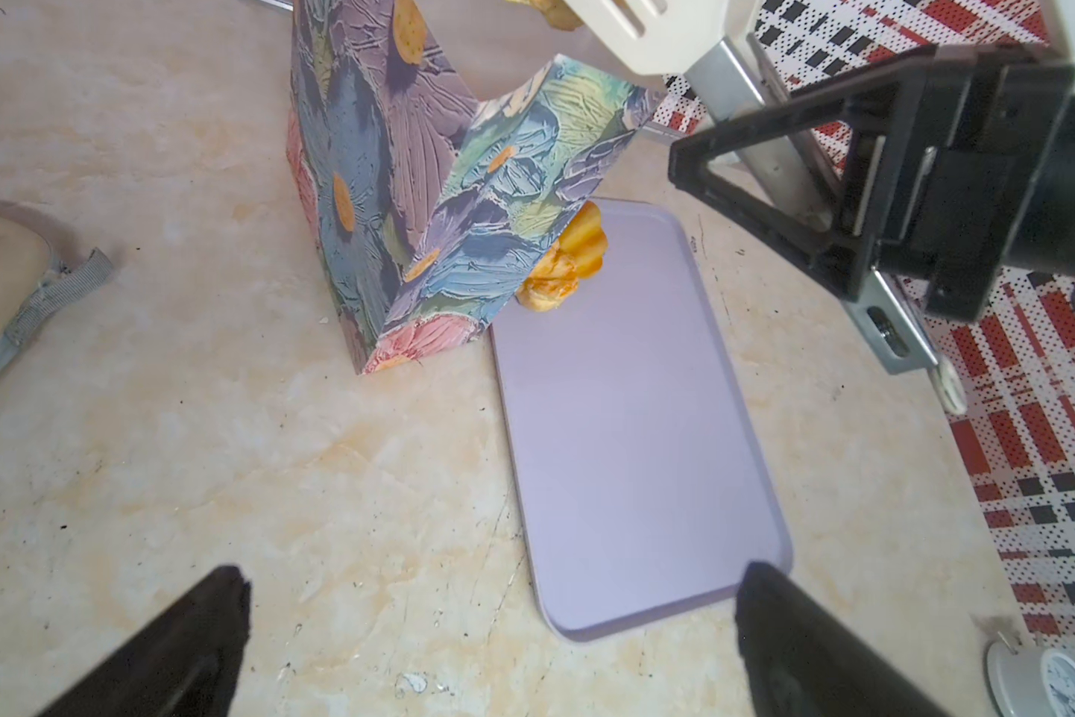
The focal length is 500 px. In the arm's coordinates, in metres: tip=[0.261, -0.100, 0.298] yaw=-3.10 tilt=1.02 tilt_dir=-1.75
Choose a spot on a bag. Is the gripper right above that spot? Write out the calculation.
Bag: at (385, 176)
Where the gripper would land: (339, 612)
Gap right in the image ≈ -0.020 m (as if seen from straight overhead; perspective puts the point's pixel right of the landing spot)
Gap up in the image ≈ 0.177 m
Image right, in the arm's axes = (cos(yaw), sin(yaw)) = (cos(-3.10), sin(-3.10)) = (-0.999, -0.042)
Image up, in the arm's axes = (-sin(yaw), cos(yaw)) = (0.042, -0.999)
Move = gap right · image right + gap up · image up = -0.020 · (-0.999, -0.042) + 0.177 · (0.042, -0.999) = (0.027, -0.176) m
New position = tip + move = (0.261, -0.100) + (0.027, -0.176) = (0.288, -0.276) m
Length of the move = √(0.027² + (-0.176)²) = 0.178 m
Lined up (within 0.02 m)? 0.178 ≥ 0.02, so no
